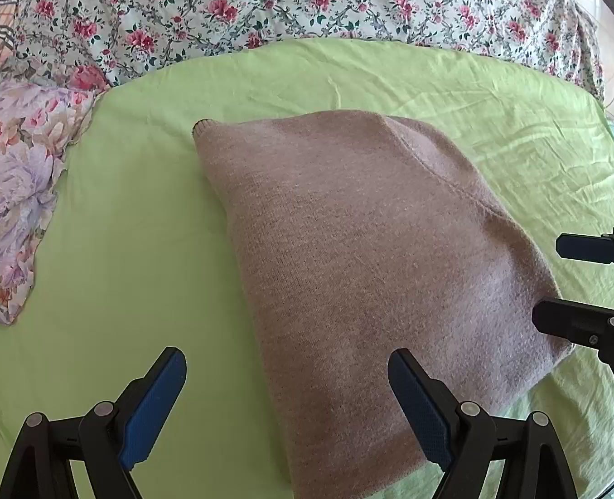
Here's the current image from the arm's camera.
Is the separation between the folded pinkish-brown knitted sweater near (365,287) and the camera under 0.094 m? no
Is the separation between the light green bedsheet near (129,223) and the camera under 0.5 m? yes
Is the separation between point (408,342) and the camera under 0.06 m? no
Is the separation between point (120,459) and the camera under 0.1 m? yes
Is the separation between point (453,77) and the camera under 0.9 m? yes
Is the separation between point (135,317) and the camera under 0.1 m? no
